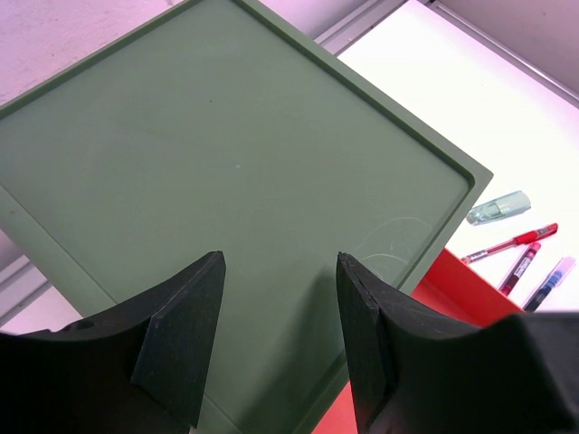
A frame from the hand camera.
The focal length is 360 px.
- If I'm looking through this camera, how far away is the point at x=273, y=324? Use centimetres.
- Maybe 14 centimetres.
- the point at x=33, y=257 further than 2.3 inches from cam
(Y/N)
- Y
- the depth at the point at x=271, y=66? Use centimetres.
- Roughly 20 centimetres from the viewpoint.
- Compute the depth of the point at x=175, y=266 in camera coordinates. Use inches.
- 6 inches or so.
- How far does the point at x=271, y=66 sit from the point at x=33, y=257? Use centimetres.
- approx 15 centimetres
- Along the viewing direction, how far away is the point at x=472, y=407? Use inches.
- Roughly 2 inches.
